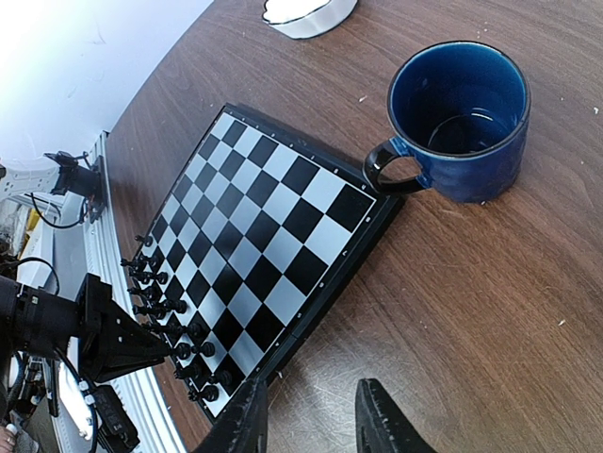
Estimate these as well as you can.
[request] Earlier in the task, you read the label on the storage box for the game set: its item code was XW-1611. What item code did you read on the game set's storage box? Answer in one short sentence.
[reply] The item code on the storage box was XW-1611.
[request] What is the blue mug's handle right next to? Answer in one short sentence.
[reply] The mug's handle is next to a corner of the black-and-white checkered board.
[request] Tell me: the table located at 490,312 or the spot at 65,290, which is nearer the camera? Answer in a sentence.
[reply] That's the table located at 490,312.
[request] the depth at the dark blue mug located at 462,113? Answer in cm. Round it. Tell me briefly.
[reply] About 23 centimetres from the camera.
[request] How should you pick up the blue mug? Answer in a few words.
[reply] Grip the handle, keeping it upright.
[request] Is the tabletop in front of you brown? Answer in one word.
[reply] Yes
